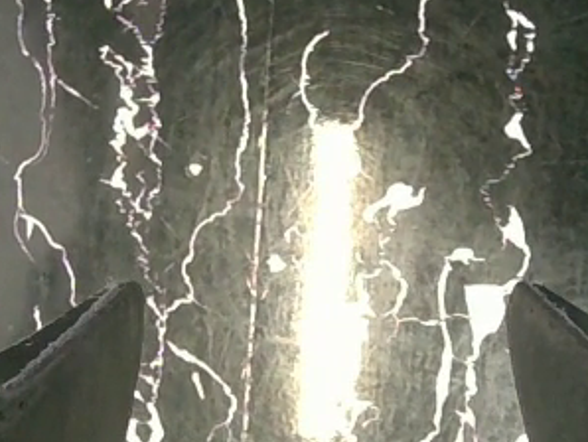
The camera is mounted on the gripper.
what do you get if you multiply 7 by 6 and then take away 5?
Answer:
you get 37.
Where along the depth axis is point (291, 103), counting from the camera? Use inches. Digits only.
Answer:
11.2
closer one? point (89, 182) / point (444, 239)
Answer:
point (444, 239)
Determine whether point (40, 373) is located at a distance greater than 2 inches from the camera. Answer yes or no.
Answer:
yes
Judging from the image, how far is the bare marbled table seen at (326, 16) from point (533, 117)? Use inches. Digits only.
Answer:
3.2
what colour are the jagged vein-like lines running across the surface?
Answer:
the jagged lines are white.
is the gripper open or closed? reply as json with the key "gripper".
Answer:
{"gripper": "open"}
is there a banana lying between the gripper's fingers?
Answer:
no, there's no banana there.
